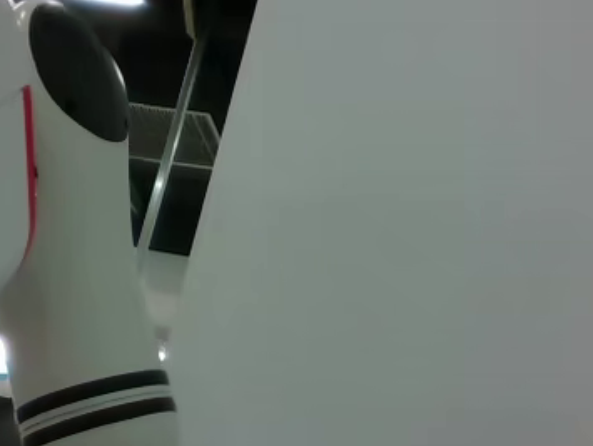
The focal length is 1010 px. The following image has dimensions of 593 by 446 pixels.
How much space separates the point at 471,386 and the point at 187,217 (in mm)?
3228

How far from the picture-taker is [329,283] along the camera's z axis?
2.583ft

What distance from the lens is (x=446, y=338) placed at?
75.1 centimetres

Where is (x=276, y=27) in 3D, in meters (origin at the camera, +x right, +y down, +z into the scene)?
(-0.017, -0.167, 0.881)

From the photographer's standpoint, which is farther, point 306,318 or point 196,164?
point 196,164

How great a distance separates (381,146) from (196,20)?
10.823ft

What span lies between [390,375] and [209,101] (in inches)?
131.82

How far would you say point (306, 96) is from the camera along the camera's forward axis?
2.791 feet

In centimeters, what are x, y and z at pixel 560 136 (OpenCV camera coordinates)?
(20.0, -6.5, 78.4)

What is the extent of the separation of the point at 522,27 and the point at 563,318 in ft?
0.786

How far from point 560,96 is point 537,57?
0.038 metres

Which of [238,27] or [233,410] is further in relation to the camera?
[238,27]

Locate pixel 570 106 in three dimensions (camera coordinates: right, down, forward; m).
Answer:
(0.208, -0.088, 0.789)

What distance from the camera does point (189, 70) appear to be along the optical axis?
400.2cm

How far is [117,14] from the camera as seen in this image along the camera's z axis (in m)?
4.088

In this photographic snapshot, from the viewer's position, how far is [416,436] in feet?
2.397

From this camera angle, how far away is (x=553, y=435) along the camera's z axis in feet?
2.328

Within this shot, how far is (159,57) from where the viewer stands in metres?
4.122

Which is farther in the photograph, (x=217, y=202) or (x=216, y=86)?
(x=216, y=86)

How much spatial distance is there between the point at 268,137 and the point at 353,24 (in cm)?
12.0

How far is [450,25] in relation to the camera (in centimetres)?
84.0
